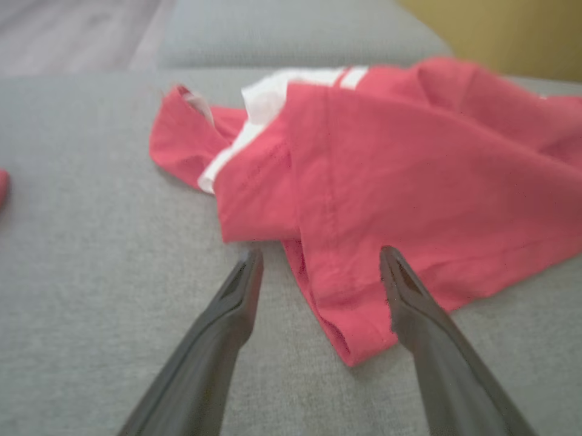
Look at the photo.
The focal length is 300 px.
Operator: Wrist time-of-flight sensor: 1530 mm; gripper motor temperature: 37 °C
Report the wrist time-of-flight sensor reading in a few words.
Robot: 1530 mm
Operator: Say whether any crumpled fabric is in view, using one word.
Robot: Yes
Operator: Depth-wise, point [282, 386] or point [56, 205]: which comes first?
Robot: Should be point [282, 386].
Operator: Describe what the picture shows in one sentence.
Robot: Two dark gripper fingers reach toward a crumpled red cloth with white parts lying on a grey upholstered surface.
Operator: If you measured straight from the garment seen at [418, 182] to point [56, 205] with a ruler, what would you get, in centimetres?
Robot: Somewhere around 20 cm.
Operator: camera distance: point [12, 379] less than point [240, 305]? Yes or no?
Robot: No
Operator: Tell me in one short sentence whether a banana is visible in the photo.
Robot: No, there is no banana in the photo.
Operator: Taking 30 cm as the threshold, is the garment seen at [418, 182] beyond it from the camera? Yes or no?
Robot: No
